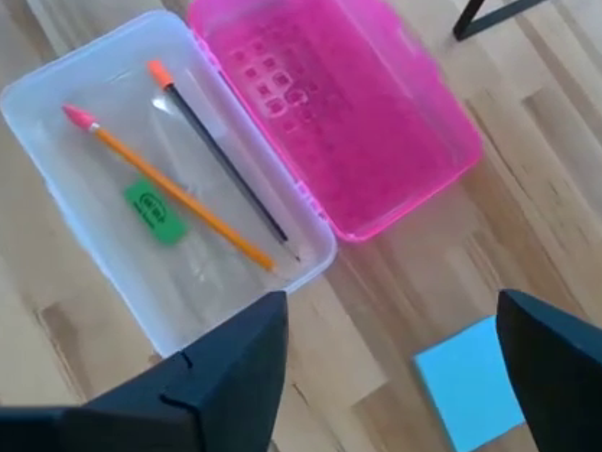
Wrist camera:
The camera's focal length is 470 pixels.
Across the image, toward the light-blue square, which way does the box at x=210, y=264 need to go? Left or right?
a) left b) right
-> b
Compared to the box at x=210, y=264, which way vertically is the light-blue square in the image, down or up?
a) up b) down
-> b
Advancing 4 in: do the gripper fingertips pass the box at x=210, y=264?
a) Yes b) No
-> b
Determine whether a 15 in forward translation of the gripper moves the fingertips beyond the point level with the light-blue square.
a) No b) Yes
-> b
